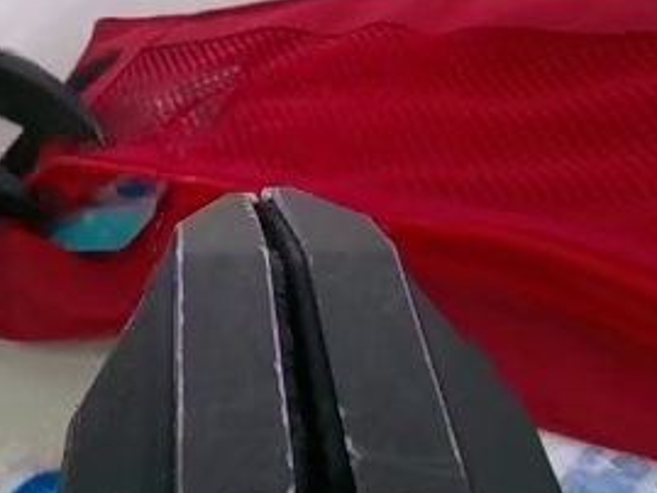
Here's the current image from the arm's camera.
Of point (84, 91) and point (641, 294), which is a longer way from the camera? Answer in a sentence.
The more distant is point (84, 91).

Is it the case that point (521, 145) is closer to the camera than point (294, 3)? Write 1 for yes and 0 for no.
1

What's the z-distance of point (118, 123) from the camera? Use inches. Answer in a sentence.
It's about 14.7 inches away.

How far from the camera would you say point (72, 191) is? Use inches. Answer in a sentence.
The camera is 13.7 inches from point (72, 191).

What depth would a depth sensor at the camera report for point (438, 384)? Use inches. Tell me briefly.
Close to 2.7 inches.

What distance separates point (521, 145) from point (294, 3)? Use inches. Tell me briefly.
Just about 5.5 inches.

